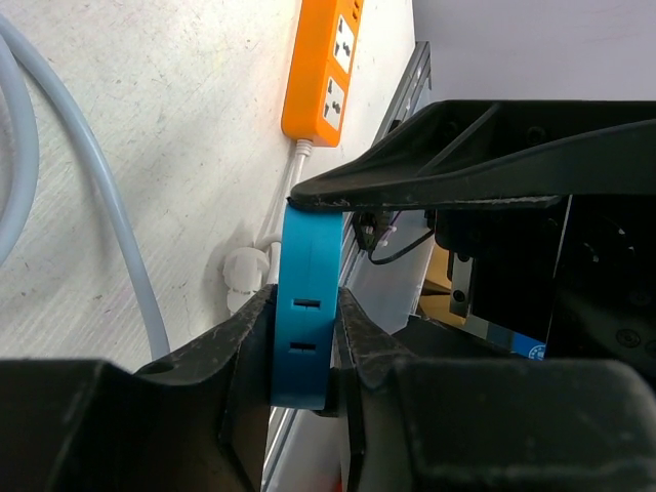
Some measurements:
end effector tip to the orange power strip distance: 22 cm
